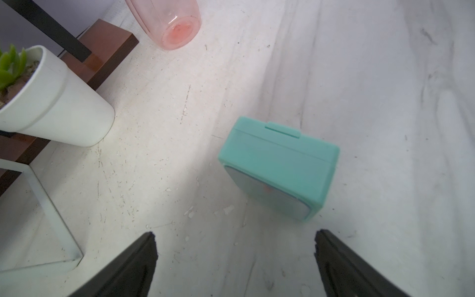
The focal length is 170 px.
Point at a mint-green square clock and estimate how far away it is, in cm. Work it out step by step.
Pixel: (277, 163)
Endpoints: (223, 145), (329, 187)
Apparent size = sqrt((329 - 223)**2 + (187 - 145)**2) = 114 px
Actual size ~ 5.8 cm
Depth = focal length * actual size / apparent size = 170 * 5.8 / 114 = 8.6 cm
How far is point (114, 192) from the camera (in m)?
0.19
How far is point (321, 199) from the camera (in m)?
0.08
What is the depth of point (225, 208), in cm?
14.8
